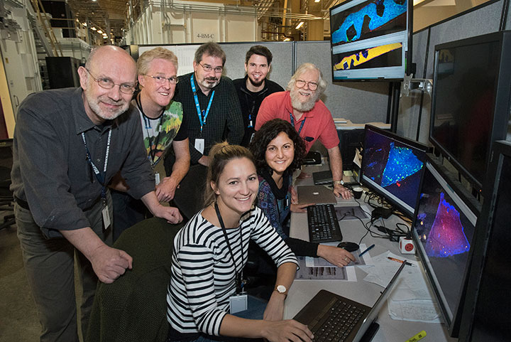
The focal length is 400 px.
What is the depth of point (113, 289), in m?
1.097
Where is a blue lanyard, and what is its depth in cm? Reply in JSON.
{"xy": [94, 166], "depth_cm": 150.0}
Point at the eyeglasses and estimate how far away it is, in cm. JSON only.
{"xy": [111, 84], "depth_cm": 139.1}
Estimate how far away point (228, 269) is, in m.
1.370
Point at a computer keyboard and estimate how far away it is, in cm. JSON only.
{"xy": [323, 224], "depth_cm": 177.8}
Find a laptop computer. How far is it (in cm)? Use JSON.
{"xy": [316, 195], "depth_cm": 217.9}
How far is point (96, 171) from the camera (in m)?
1.514
